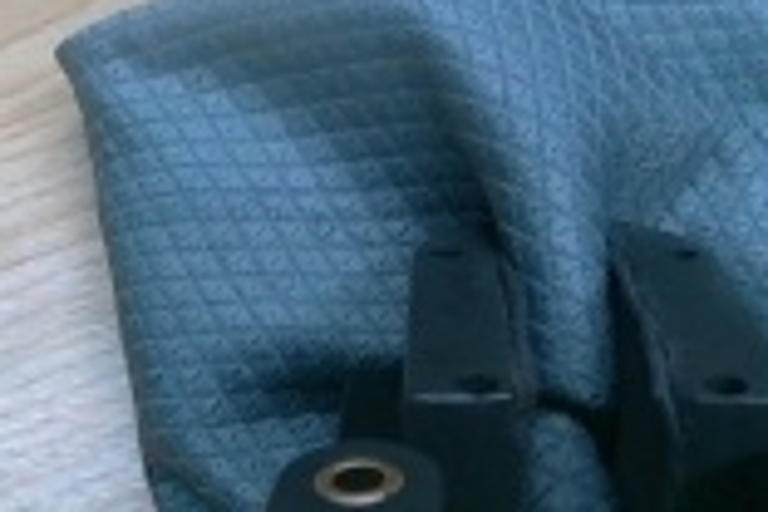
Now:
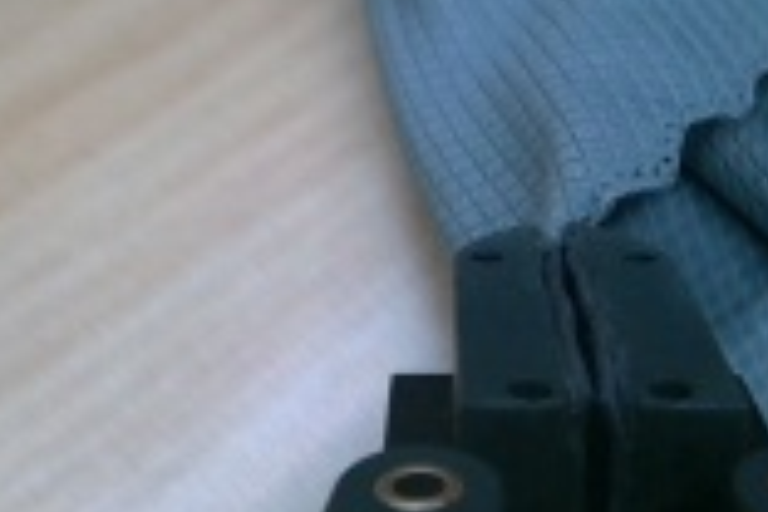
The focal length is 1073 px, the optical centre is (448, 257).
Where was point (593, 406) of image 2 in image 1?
on the gripper
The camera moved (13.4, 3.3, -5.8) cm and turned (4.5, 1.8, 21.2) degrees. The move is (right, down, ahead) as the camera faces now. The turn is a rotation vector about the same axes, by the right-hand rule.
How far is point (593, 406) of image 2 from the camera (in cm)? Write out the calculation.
Same point in image 1: it moves with the camera, so can't triangulate
Depth ≈ 8.6 cm
